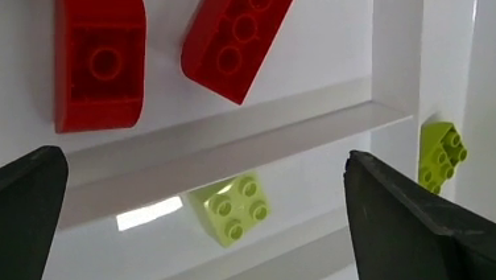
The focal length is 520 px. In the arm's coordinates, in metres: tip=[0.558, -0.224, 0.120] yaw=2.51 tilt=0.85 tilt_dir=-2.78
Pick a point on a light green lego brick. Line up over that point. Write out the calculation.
Light green lego brick: pixel (232, 206)
Where the gripper would land: (111, 113)
Offset right in the image ≈ 0.062 m
Offset up in the image ≈ -0.054 m
Image right, in the arm's axes = (cos(yaw), sin(yaw)) = (cos(2.51), sin(2.51)) = (-0.807, 0.590)
Image up, in the arm's axes = (-sin(yaw), cos(yaw)) = (-0.590, -0.807)
Move = offset right × image right + offset up × image up = 0.062 × (-0.807, 0.590) + (-0.054) × (-0.590, -0.807) = (-0.018, 0.080) m
Goal = tip + move = (0.558, -0.224) + (-0.018, 0.080) = (0.540, -0.144) m
Distance to move = √((-0.018)² + 0.080²) = 0.082 m
Lined up before moving (within 0.02 m)? 0.082 ≥ 0.02, so no
